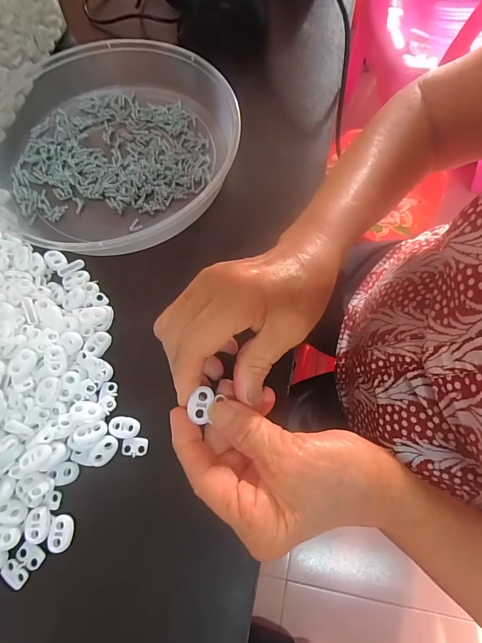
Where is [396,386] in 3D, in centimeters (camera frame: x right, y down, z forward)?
(14.2, 6.0, 29.9)

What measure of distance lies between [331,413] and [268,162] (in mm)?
316

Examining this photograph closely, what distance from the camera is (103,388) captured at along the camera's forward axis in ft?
0.888

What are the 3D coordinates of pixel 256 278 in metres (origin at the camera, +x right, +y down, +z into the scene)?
(0.009, -0.022, 0.181)

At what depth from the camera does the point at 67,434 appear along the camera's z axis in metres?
0.252

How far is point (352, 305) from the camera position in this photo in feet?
1.469

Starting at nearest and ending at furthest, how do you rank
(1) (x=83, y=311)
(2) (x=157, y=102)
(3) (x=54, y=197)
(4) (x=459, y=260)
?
(4) (x=459, y=260), (1) (x=83, y=311), (3) (x=54, y=197), (2) (x=157, y=102)

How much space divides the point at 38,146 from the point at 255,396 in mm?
343

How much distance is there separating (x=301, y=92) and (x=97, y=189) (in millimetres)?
235

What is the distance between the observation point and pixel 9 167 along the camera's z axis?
0.359 metres

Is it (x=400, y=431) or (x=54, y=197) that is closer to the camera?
(x=400, y=431)

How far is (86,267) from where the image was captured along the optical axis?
0.309m

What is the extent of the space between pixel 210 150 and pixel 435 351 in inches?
10.92

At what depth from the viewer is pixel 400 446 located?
11.60 inches

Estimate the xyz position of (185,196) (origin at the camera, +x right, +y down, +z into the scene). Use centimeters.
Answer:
(-5.0, -11.6, 32.9)

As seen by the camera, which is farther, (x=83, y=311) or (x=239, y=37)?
(x=239, y=37)

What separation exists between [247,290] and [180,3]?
0.411m

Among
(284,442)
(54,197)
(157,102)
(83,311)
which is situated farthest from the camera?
(157,102)

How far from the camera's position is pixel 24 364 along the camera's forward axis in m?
0.258

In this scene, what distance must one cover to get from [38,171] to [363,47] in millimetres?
1276

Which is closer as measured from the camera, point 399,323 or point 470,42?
point 399,323

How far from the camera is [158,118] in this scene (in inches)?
14.30

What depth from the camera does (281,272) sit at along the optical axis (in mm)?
193
